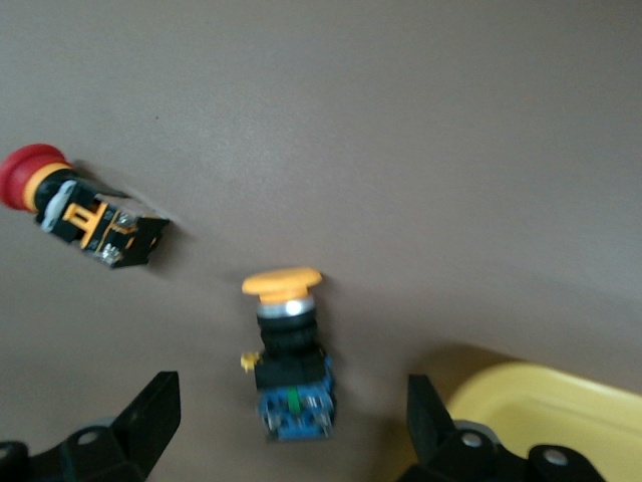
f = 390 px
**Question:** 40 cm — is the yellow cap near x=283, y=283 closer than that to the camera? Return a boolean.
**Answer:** true

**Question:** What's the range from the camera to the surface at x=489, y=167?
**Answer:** 20.0 cm

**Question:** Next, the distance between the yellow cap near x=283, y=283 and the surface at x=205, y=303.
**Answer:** 6.1 cm

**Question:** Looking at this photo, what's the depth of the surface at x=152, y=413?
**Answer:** 12.6 cm

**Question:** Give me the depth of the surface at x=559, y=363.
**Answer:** 19.6 cm

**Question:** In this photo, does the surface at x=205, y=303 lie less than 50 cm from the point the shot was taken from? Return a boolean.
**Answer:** true

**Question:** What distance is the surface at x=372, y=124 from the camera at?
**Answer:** 20.5 cm

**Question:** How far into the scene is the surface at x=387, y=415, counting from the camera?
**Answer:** 20.5 cm

